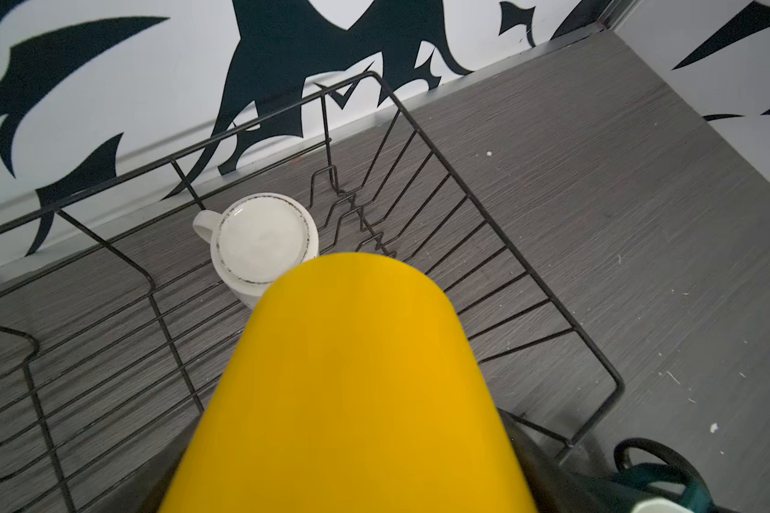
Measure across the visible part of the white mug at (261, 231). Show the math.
Real size ≈ 8.1 cm
Endpoints: (215, 270), (297, 202)
Size in the image = √((297 − 215)² + (270 − 202)²) = 107 px
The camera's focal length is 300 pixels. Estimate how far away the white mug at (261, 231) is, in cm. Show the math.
Depth = focal length × real size ÷ size in the image = 300 × 8.1 ÷ 107 = 22.7 cm
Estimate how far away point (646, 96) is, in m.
0.52
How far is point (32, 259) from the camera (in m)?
0.32
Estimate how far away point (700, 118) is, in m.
0.52
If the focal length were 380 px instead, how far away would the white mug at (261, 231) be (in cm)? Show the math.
Depth = focal length × real size ÷ size in the image = 380 × 8.1 ÷ 107 = 28.8 cm
